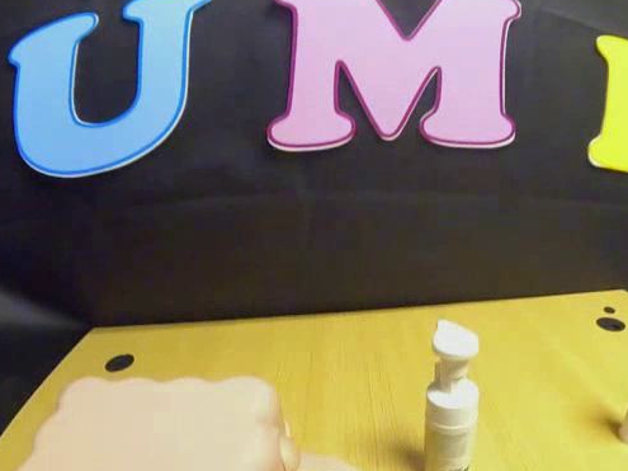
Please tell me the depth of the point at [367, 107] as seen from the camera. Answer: Around 56.0 centimeters.
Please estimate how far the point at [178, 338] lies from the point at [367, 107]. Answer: I'd say 51.0 centimeters.
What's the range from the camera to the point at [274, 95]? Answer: Looks like 55.4 centimeters.
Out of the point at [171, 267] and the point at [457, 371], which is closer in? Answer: The point at [457, 371] is in front.
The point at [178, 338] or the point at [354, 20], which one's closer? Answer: The point at [354, 20] is in front.
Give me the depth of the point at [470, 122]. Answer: It's roughly 56.8 centimeters from the lens.
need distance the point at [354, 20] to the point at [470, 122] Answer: ~24.8 centimeters
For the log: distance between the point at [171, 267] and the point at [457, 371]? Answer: roughly 51.5 centimeters
